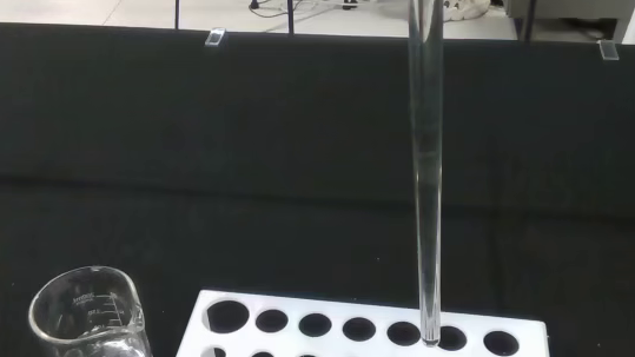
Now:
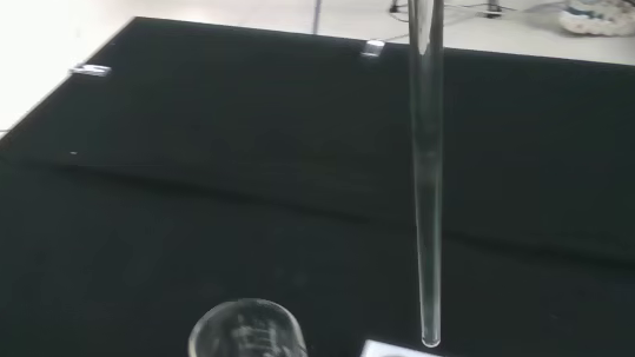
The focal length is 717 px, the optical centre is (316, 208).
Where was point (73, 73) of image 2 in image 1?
out of view
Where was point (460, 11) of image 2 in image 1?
[318, 4]
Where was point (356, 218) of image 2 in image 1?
[200, 193]
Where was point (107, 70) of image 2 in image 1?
out of view
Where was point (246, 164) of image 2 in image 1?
[93, 153]
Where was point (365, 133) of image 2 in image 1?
[208, 115]
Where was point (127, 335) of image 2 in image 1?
out of view
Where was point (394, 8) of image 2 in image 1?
[254, 5]
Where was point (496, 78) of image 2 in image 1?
[327, 57]
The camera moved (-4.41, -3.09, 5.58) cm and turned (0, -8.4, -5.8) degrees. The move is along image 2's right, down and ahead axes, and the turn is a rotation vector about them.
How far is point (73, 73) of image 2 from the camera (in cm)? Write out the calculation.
Match in image 1: out of view, so can't triangulate
Estimated depth ≈ 88.8 cm
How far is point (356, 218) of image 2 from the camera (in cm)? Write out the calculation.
Match in image 1: (200, 193)
Lens distortion: small
Without the rotation = (200, 193) rotated by (0, 8.4, 5.8) degrees = (308, 187)
Disparity in x = 308 - 356 = -48 px
Pixels from centre = 308 - 316 = -8 px
Depth = (focal length · move right - pixels from centre · move ahead) / disparity = (717 · (-4.41) - (-8) · 5.58) / (-48) = (-3161.97 - (-44.64)) / (-48) = -3117.33 / (-48) = 64.9 cm
